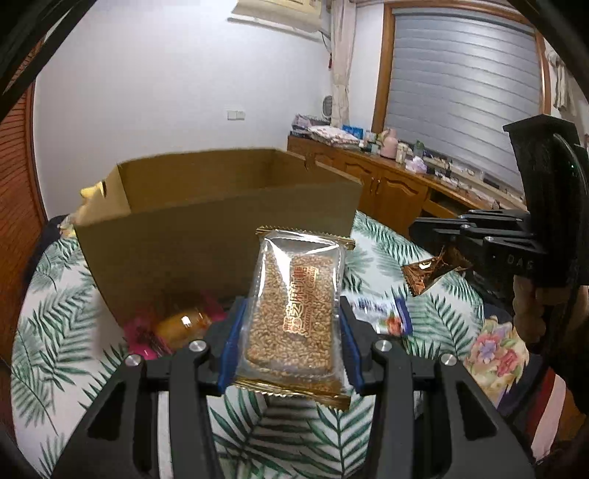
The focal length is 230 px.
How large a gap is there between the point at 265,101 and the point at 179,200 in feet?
6.54

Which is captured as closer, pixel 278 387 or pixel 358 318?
pixel 278 387

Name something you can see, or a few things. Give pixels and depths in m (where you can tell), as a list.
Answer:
- open cardboard box (220, 221): 0.183 m
- wooden sideboard (397, 183): 1.353 m
- foil snack (427, 272): 0.167 m
- pink-wrapped yellow snack (177, 324): 0.166 m
- clear-wrapped sesame bar (295, 313)
- leaf-print tablecloth (55, 331)

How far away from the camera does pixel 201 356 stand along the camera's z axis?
7.0cm

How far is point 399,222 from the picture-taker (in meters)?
1.41

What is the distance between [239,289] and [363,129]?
2.08 meters

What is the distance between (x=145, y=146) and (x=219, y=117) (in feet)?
2.32

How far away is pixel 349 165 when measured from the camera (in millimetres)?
1661

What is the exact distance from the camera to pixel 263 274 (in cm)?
12.0

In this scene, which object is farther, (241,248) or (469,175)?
(469,175)

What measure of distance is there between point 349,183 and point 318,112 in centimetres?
245.2

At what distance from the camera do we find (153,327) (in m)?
0.18

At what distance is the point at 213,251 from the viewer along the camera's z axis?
0.20m

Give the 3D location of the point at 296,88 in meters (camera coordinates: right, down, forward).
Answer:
(0.035, -1.620, 1.944)

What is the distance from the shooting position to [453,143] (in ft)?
4.20

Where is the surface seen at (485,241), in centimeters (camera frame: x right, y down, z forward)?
(12.5, -0.2, 10.7)

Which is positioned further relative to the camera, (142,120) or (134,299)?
(142,120)

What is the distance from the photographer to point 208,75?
143.4cm
